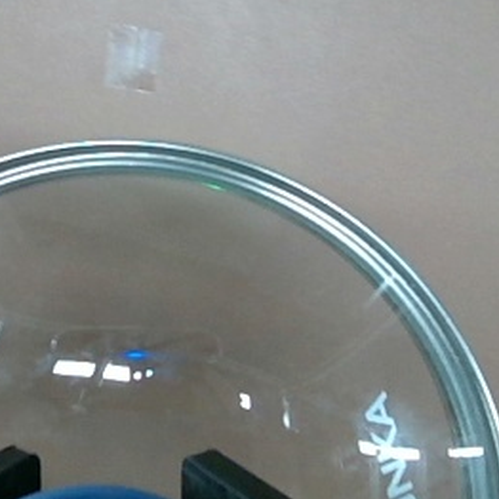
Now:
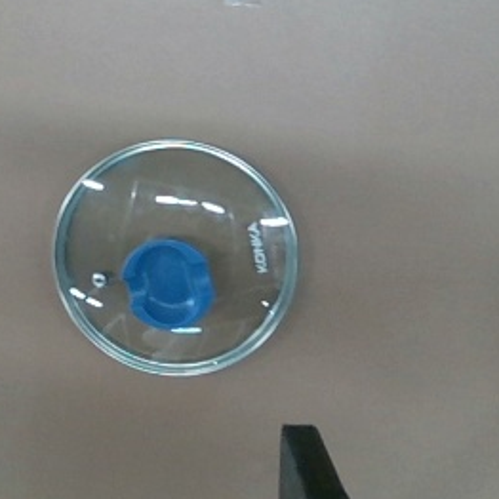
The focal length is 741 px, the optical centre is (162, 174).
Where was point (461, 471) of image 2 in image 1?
out of view
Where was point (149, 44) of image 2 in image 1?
out of view
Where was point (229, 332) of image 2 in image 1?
out of view
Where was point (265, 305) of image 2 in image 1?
out of view
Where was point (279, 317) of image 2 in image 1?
out of view
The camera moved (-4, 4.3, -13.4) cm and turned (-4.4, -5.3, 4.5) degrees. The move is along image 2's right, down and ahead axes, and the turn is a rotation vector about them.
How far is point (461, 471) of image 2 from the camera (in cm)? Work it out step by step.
In image 1: out of view, so can't triangulate
Depth ≈ 53.2 cm
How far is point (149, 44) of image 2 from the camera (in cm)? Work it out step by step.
In image 1: out of view, so can't triangulate
Depth ≈ 49.3 cm
